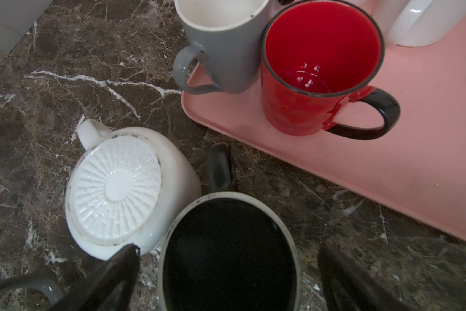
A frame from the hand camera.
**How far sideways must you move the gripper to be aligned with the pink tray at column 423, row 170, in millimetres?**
right: 195

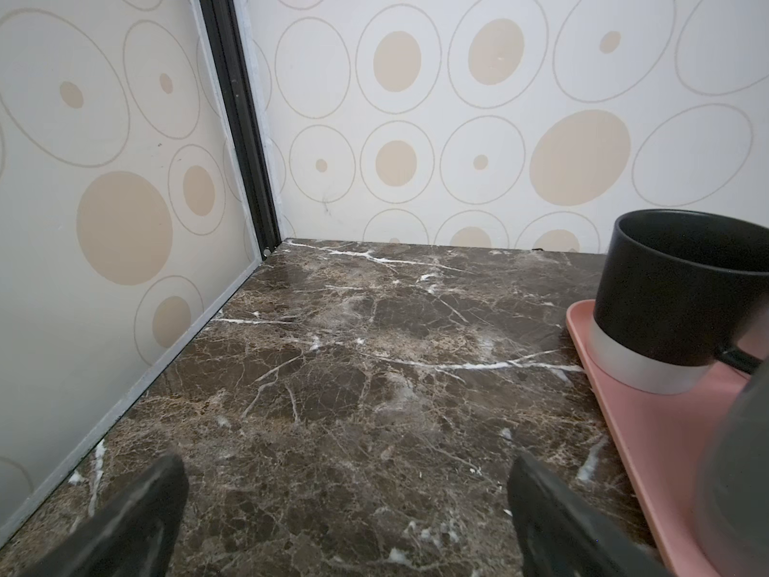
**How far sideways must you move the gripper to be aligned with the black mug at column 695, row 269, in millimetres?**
right: 195

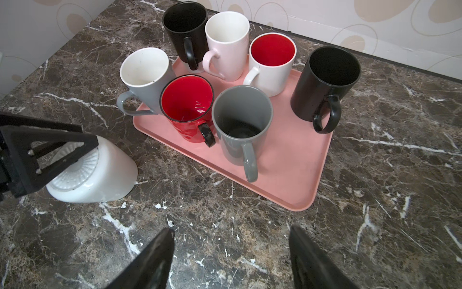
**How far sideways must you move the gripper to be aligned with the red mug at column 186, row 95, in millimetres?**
left: 83

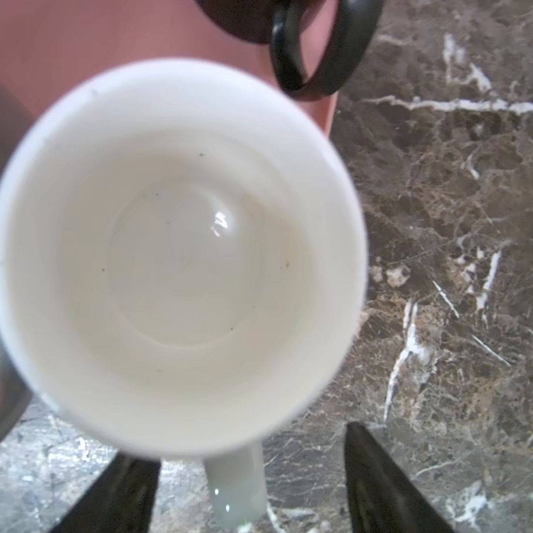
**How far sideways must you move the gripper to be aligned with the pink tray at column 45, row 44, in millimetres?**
left: 92

